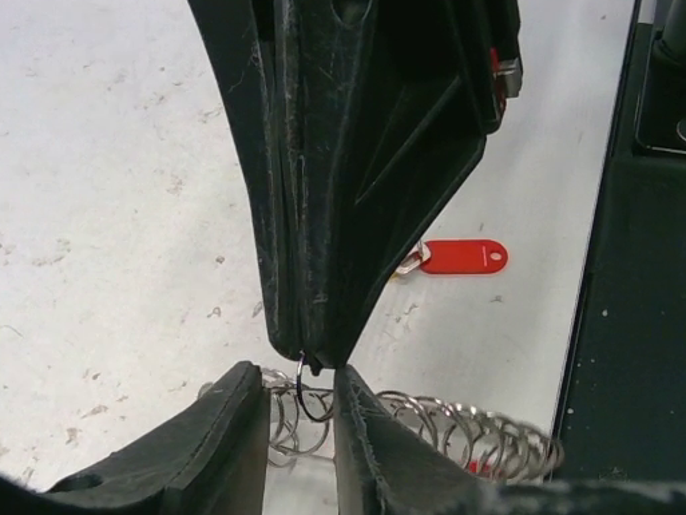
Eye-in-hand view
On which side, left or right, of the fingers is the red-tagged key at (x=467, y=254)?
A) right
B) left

A) right

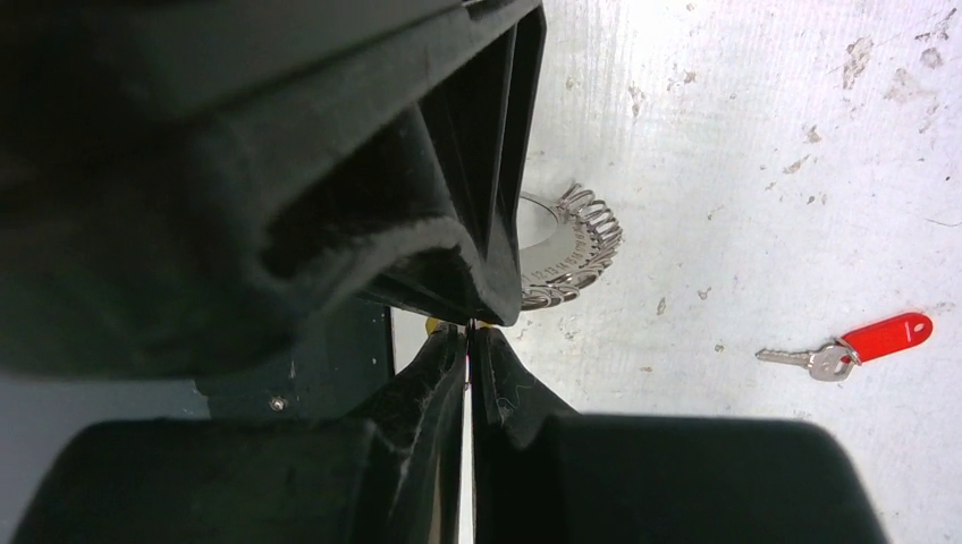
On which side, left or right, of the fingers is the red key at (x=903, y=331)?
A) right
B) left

A) right

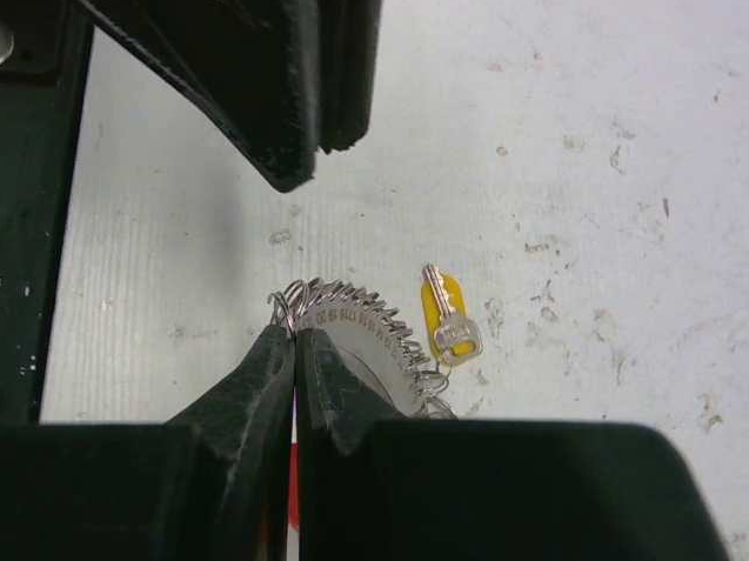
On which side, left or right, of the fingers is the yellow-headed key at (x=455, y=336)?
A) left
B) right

B) right

